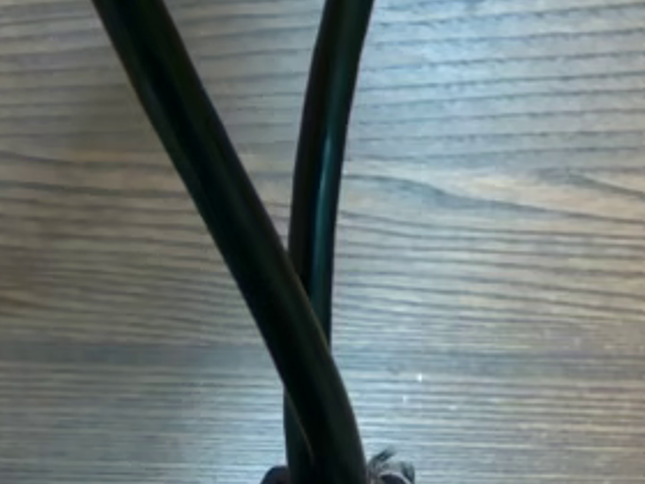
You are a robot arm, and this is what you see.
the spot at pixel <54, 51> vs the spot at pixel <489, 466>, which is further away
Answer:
It would be the spot at pixel <489, 466>.
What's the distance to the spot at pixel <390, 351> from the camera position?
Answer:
Depth: 29.3 cm.
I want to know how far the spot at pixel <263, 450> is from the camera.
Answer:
About 30.0 cm from the camera.
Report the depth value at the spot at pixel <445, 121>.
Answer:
Estimated at 27.3 cm.
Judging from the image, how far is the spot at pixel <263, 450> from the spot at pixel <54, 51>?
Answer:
Roughly 16.8 cm.
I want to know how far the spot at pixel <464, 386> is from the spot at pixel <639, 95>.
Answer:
About 13.0 cm.
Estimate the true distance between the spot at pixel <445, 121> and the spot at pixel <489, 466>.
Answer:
Straight line: 14.4 cm.
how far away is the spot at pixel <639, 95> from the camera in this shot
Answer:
The depth is 27.5 cm.
